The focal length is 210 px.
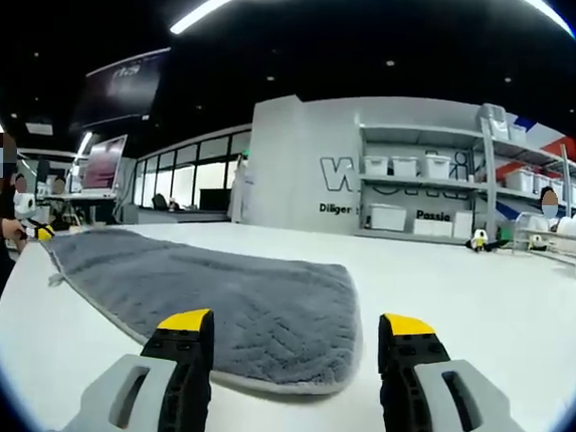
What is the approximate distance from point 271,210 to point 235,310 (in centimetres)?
288.3

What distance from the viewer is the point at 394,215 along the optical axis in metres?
2.087

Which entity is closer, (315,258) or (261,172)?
(315,258)

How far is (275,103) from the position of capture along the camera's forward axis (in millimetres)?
2998

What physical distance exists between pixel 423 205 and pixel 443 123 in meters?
1.214

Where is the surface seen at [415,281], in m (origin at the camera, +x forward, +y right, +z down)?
(0.307, 0.220, 0.113)

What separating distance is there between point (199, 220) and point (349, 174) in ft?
6.720

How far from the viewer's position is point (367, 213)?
2.508 meters

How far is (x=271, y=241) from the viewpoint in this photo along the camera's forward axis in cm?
68.9

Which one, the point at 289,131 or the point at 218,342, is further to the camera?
the point at 289,131

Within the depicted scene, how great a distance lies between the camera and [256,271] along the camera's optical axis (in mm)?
299

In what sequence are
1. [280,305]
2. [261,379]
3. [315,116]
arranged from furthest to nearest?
[315,116] → [280,305] → [261,379]

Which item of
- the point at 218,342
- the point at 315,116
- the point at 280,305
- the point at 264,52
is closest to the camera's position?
the point at 218,342

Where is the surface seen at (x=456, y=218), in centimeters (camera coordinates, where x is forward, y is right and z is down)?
(172.6, 178.0, 2.0)

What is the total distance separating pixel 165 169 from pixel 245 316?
618.3 cm

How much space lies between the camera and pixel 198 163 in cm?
461.8

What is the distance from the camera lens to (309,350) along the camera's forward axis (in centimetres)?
12.3

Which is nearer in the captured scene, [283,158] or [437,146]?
[437,146]

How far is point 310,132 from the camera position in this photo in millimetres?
2914

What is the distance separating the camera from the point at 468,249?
0.634m

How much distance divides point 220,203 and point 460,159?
418.7cm

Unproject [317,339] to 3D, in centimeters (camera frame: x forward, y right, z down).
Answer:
(13.8, 2.1, 9.2)

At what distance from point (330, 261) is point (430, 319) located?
0.952ft
